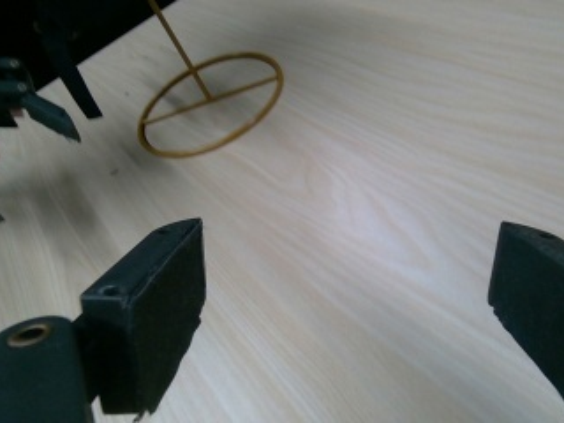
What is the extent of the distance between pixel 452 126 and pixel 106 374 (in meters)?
0.265

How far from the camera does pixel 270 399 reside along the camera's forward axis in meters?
0.201

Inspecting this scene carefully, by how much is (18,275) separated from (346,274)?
0.281 m

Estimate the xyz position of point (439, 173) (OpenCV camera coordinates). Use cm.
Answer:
(10.4, -2.5, 24.5)

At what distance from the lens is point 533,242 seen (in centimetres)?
7.8

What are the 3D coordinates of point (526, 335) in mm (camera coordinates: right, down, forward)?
(54, 27, 80)

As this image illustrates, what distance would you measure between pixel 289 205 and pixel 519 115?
0.170m

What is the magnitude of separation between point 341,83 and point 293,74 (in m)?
0.058

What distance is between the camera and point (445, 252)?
0.696 ft

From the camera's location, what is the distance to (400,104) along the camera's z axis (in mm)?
297

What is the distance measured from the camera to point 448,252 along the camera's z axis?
8.33 inches

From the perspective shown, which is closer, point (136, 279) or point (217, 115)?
point (136, 279)

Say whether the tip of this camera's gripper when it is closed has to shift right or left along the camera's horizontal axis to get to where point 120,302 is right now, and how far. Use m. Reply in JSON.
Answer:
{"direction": "left", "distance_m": 0.043}

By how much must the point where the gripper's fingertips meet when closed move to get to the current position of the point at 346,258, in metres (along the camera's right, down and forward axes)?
(0.023, 0.022, 0.122)

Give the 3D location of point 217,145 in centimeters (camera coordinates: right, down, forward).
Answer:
(-5.6, -5.9, 34.5)

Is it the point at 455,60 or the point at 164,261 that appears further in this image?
the point at 455,60

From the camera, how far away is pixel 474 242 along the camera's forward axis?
209 millimetres

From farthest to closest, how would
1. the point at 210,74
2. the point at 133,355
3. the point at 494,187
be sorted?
the point at 210,74 → the point at 494,187 → the point at 133,355

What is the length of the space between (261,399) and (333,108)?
0.229 m

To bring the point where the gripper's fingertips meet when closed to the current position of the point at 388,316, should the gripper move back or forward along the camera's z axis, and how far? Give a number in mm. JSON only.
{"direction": "forward", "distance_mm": 92}

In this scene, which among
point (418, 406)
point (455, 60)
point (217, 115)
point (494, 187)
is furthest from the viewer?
point (217, 115)

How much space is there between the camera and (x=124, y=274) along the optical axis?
7.1 cm

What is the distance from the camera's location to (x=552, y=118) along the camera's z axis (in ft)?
0.784

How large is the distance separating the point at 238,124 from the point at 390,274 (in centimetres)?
20.8

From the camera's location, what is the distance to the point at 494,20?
319 millimetres

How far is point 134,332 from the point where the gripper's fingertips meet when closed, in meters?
0.063

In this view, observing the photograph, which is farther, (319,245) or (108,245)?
(108,245)
